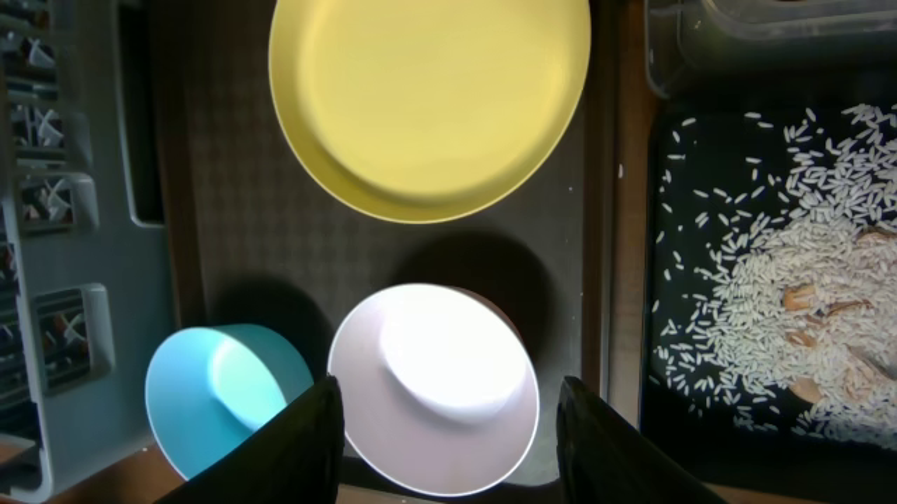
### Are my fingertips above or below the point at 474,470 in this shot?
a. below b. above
b.

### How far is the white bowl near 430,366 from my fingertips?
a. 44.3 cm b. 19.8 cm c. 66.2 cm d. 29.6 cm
b.

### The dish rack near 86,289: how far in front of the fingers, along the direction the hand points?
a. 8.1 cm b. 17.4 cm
b.

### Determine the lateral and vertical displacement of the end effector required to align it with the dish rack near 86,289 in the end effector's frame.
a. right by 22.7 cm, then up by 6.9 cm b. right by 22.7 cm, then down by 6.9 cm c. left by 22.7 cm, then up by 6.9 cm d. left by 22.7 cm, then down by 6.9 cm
d.

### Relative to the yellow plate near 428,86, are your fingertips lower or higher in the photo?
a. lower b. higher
a.

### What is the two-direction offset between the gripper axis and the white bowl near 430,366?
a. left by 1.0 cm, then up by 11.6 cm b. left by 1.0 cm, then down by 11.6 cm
b.

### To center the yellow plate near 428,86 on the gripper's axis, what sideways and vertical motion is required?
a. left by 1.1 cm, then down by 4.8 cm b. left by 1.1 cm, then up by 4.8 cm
b.

